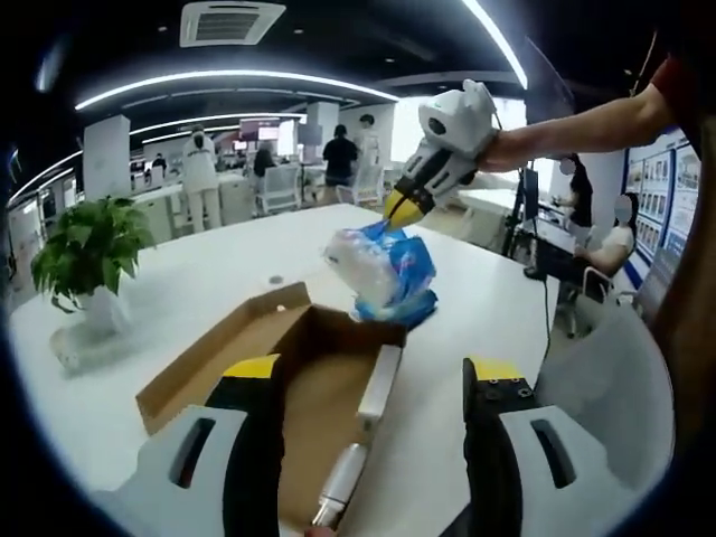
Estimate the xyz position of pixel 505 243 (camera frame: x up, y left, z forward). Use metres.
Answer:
(0.075, -0.667, 1.017)

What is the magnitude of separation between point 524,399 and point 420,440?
25.4 centimetres

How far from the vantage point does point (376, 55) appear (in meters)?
3.157

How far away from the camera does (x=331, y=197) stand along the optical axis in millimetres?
3281

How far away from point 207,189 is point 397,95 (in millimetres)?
5210

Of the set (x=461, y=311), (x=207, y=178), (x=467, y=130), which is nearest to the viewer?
(x=467, y=130)

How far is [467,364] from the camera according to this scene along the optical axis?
10.9 cm

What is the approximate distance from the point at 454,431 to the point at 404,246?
26.1cm

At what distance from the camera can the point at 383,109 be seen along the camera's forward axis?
558.6cm

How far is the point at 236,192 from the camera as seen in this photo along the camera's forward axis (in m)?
2.641

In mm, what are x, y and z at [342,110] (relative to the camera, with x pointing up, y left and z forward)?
(4655, 788, 6374)

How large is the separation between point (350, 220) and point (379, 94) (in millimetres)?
5459

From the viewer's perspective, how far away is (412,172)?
270 mm

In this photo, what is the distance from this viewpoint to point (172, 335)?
0.342 m

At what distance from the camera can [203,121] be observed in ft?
13.928

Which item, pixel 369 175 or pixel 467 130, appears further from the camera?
pixel 369 175

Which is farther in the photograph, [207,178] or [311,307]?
[207,178]
